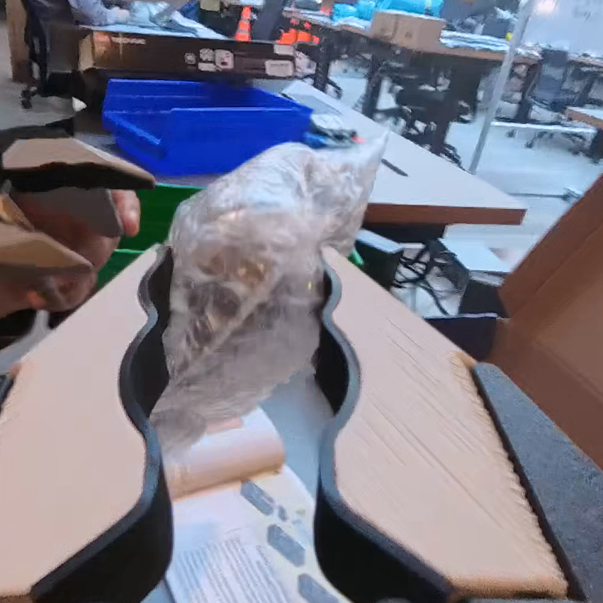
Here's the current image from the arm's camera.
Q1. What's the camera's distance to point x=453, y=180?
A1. About 113.4 cm

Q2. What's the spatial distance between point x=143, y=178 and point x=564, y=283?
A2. About 53.1 cm

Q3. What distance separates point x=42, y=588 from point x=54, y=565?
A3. About 0.3 cm

